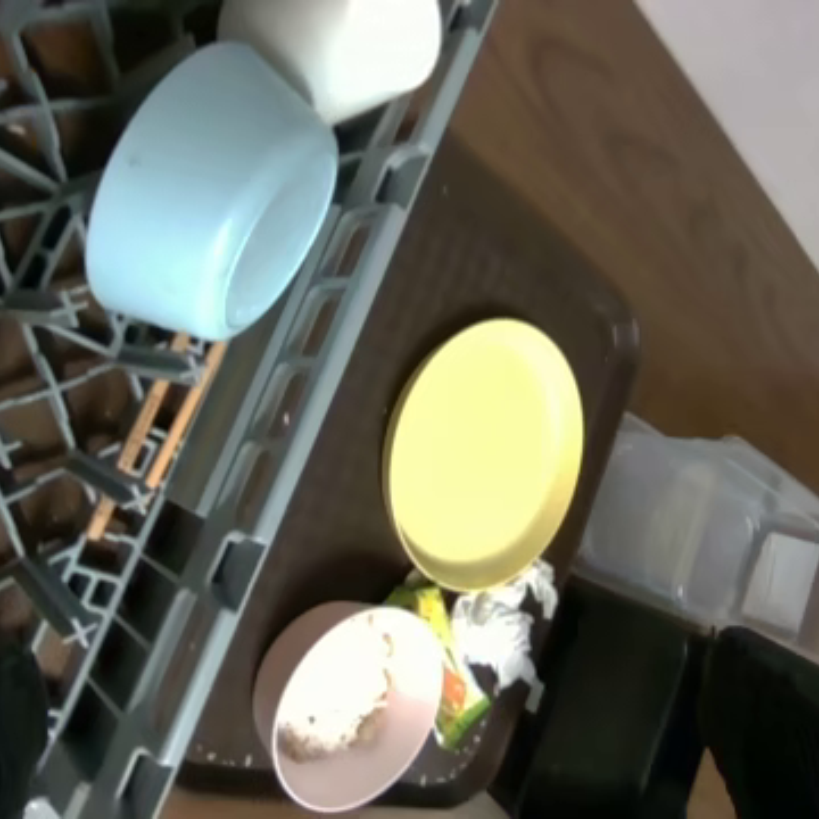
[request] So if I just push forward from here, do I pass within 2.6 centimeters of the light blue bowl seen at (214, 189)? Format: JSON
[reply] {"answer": false}
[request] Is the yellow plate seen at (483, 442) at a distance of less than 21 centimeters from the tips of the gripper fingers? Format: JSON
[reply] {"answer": false}
